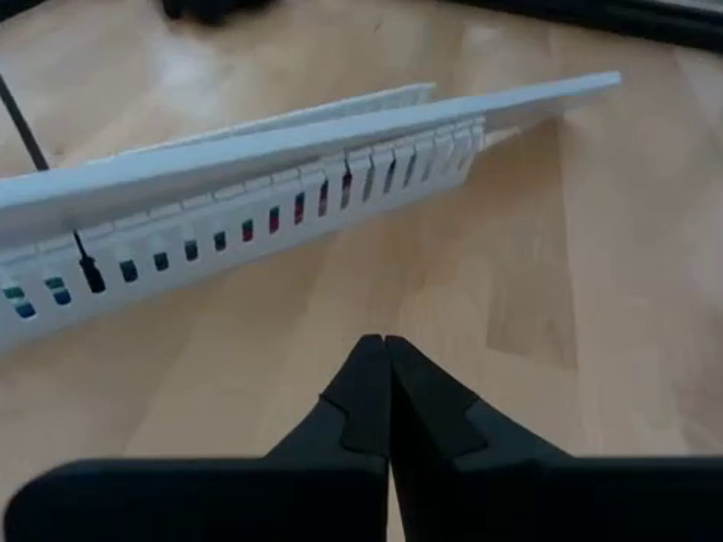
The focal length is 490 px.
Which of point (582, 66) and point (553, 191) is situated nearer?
point (553, 191)

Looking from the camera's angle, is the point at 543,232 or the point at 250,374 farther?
the point at 543,232

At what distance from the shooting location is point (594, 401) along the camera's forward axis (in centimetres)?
22.5

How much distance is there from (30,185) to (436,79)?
348mm

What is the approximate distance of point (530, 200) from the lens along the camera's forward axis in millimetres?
325

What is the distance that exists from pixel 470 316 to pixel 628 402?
3.19 inches

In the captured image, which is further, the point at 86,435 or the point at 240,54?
the point at 240,54

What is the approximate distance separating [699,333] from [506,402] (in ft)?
0.414

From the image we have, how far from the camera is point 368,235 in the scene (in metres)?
0.282

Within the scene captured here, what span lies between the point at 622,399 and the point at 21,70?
45.5 cm

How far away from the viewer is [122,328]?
21.8 cm

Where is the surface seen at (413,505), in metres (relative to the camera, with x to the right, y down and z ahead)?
(0.008, 0.038, 0.080)

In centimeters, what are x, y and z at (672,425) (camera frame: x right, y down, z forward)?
(14.0, 7.0, 22.2)

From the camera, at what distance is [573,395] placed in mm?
226

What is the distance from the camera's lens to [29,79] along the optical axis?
1.155 feet

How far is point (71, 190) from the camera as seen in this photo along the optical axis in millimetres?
162

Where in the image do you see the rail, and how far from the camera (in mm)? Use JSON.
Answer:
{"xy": [86, 271], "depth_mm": 207}

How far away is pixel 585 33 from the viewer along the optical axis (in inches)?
21.50

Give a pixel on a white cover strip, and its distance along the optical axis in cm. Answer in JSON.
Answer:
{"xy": [267, 145], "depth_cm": 20.2}
